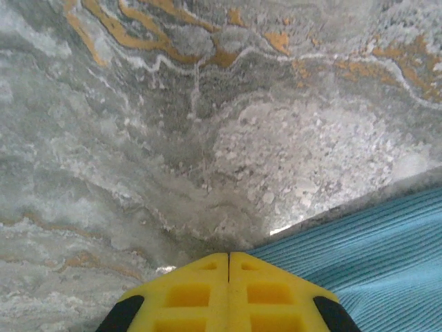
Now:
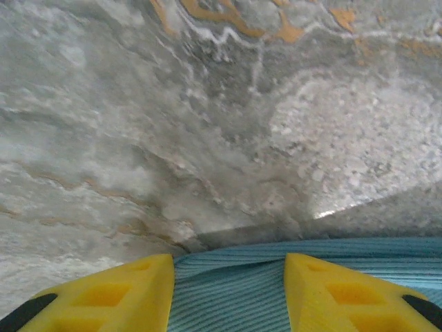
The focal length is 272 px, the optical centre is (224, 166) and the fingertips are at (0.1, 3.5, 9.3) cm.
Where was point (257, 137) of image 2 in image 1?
[201, 163]
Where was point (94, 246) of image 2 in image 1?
[42, 282]
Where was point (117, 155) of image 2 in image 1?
[57, 188]
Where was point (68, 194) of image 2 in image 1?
[8, 230]
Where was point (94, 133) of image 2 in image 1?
[30, 166]
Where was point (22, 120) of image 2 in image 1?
out of view
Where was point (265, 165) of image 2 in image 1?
[213, 190]
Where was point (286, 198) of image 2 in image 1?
[239, 222]
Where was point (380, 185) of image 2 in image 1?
[332, 203]
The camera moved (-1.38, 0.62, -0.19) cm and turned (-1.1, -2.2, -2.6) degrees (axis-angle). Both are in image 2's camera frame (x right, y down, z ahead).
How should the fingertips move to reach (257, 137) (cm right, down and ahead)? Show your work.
In image 1: (201, 163)
Lens distortion: small
Without the rotation = (201, 163) rotated by (1.1, 2.2, 2.6) degrees = (212, 157)
Parallax in x = 212 - 257 = -45 px
Pixels from centre = 212 - 224 = -12 px
Depth = (focal length * move right - pixels from centre * move ahead) / parallax = (272 * (-1.38) - (-12) * (-0.19)) / (-45) = (-375.36 - 2.28) / (-45) = -377.64 / (-45) = 8.4 cm
Right of the camera = (x - centre x) * depth / focal length = (257 - 224) * 8.4 / 272 = 1.0 cm
Down from the camera = (y - centre y) * depth / focal length = (137 - 166) * 8.4 / 272 = -0.9 cm
From the fingertips = (right, down, depth) - fingertips = (1.0, -0.9, 8.4) - (0.1, 3.5, 9.3) = (0.9, -4.4, -0.9) cm
If I closed now, would that point be between the fingertips? no
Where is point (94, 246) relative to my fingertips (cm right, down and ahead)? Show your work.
In image 1: (42, 282)
Lens distortion: small
Without the rotation = (42, 282) rotated by (1.1, 2.2, 2.6) degrees = (53, 265)
Parallax in x = 53 - 94 = -41 px
Pixels from centre = 53 - 224 = -171 px
Depth = (focal length * move right - pixels from centre * move ahead) / parallax = (272 * (-1.38) - (-171) * (-0.19)) / (-41) = (-375.36 - 32.49) / (-41) = -407.85 / (-41) = 9.9 cm
Right of the camera = (x - centre x) * depth / focal length = (94 - 224) * 9.9 / 272 = -4.7 cm
Down from the camera = (y - centre y) * depth / focal length = (246 - 166) * 9.9 / 272 = 2.9 cm
From the fingertips = (right, down, depth) - fingertips = (-4.7, 2.9, 9.9) - (0.1, 3.5, 9.3) = (-4.8, -0.6, 0.6) cm
If I closed now, would that point be between the fingertips? maybe
